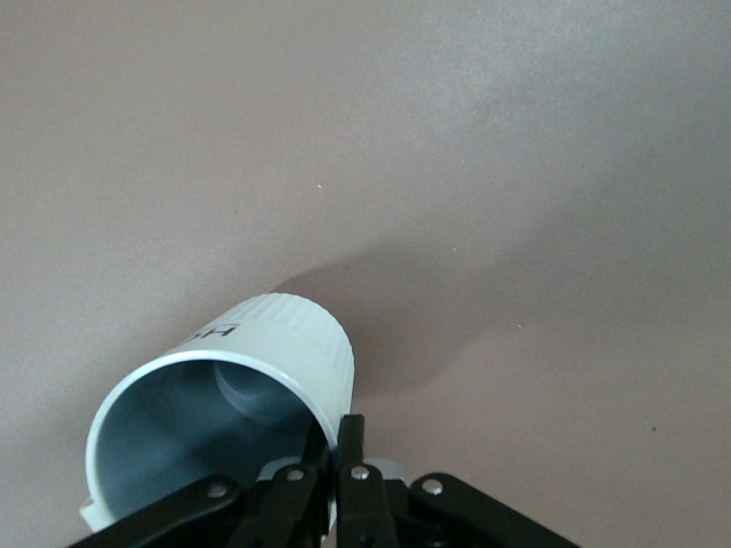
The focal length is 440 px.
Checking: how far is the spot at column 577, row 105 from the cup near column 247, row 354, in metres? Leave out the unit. 0.215
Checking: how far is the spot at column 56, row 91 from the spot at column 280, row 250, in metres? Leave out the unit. 0.153
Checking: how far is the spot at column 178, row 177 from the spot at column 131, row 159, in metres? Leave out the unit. 0.028
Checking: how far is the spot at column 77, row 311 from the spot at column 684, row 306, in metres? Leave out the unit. 0.351
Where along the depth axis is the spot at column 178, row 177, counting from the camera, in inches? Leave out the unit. 9.9
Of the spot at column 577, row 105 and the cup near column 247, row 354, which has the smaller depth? cup near column 247, row 354
